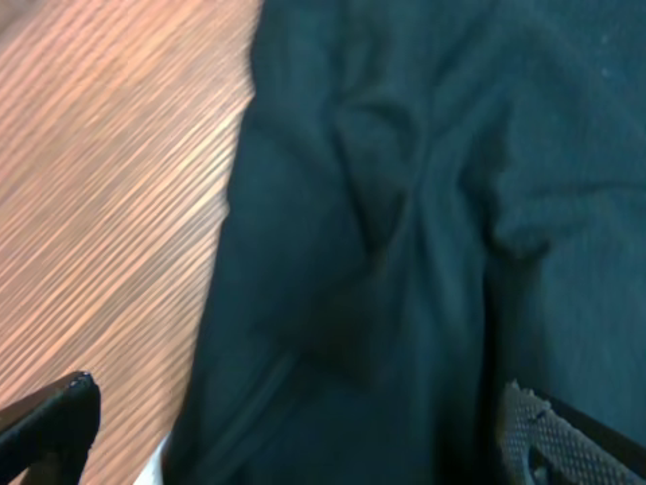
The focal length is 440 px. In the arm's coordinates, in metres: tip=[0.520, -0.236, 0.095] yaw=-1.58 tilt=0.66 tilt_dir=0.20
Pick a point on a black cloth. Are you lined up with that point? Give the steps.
Black cloth: at (475, 237)
Where the gripper would land if it went straight down: (334, 362)
Gap right in the picture ≈ 0.062 m
Gap up in the picture ≈ 0.054 m
Picture right, in the arm's axes = (cos(yaw), sin(yaw)) = (cos(-1.58), sin(-1.58)) = (-0.009, -1.000)
Picture up, in the arm's axes = (-sin(yaw), cos(yaw)) = (1.000, -0.009)
Move = gap right × picture right + gap up × picture up = 0.062 × (-0.009, -1.000) + 0.054 × (1.000, -0.009) = (0.053, -0.062) m
Target = tip + move = (0.520, -0.236) + (0.053, -0.062) = (0.573, -0.298) m
Distance to move = √(0.053² + (-0.062)²) = 0.082 m
Lined up (within 0.02 m)? 0.082 ≥ 0.02, so no
